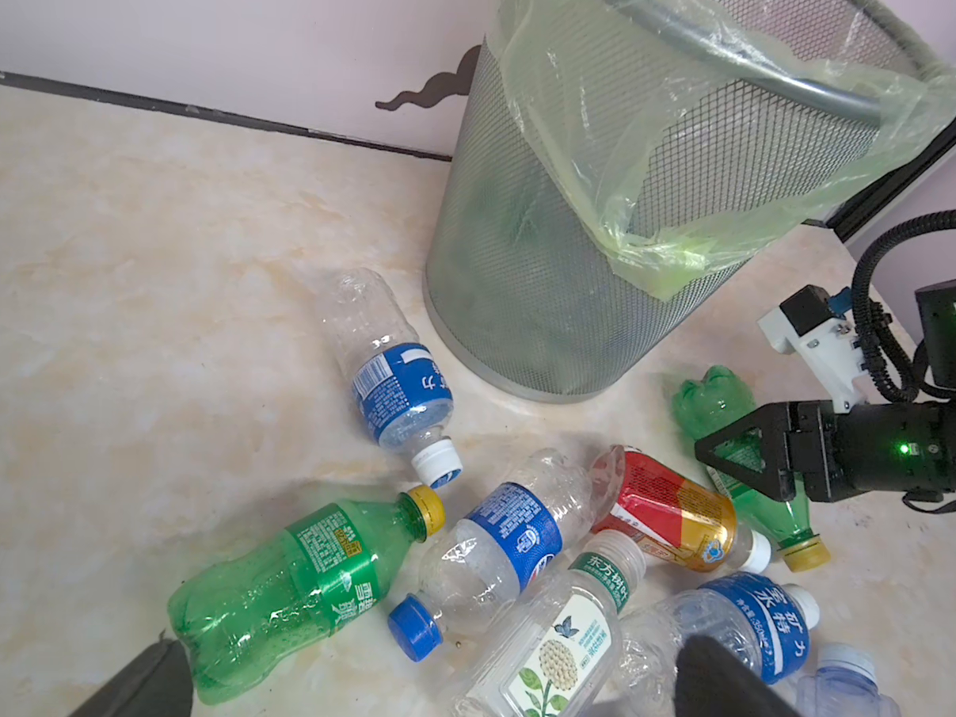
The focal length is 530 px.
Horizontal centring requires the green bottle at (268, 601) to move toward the right.
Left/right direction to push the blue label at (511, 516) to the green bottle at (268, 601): left.
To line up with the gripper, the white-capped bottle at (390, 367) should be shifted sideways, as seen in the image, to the right.
